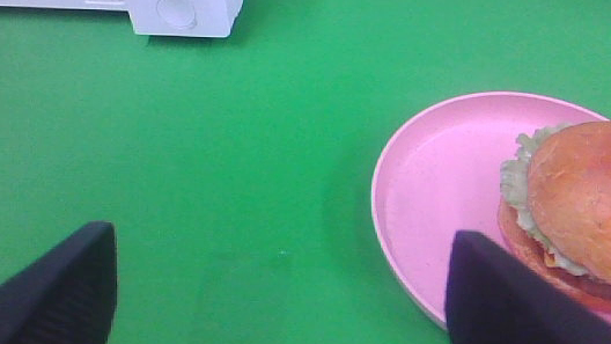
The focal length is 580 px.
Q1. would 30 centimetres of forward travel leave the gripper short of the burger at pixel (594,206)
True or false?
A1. false

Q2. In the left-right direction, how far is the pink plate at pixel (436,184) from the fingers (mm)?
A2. right: 114 millimetres

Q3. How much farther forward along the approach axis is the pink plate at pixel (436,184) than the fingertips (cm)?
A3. 27.1 centimetres

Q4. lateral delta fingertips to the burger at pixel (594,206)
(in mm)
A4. right: 166 millimetres

